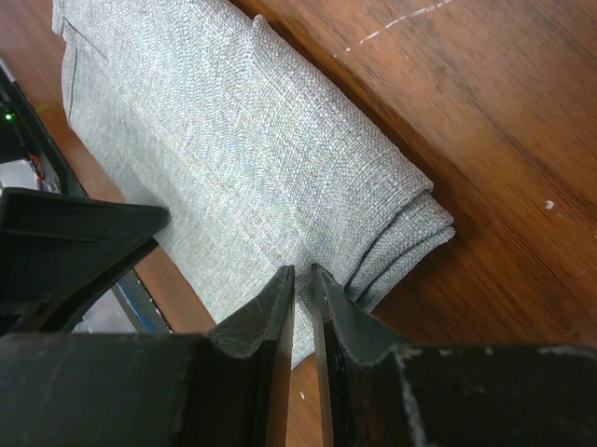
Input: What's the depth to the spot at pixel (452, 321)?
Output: 11.8 cm.
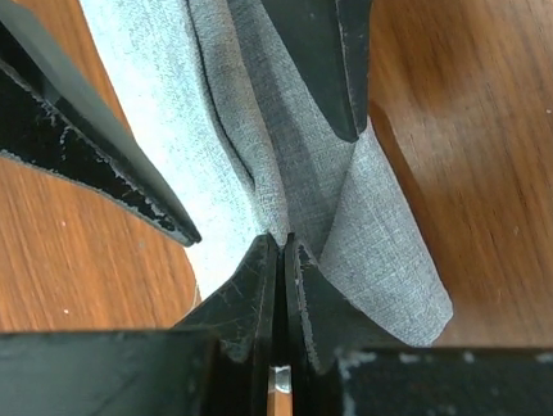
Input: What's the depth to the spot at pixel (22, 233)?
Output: 28.5 cm.
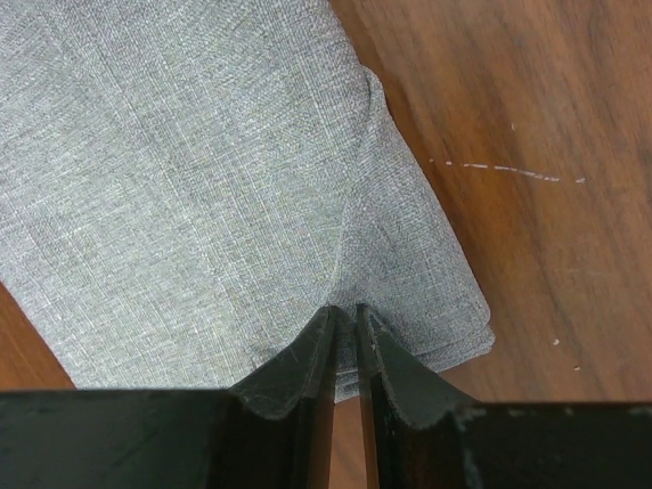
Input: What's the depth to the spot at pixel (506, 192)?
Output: 13.0 cm.
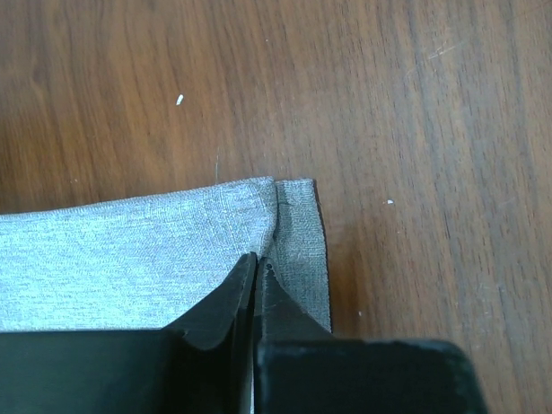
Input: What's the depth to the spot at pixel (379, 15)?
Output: 14.5 cm.
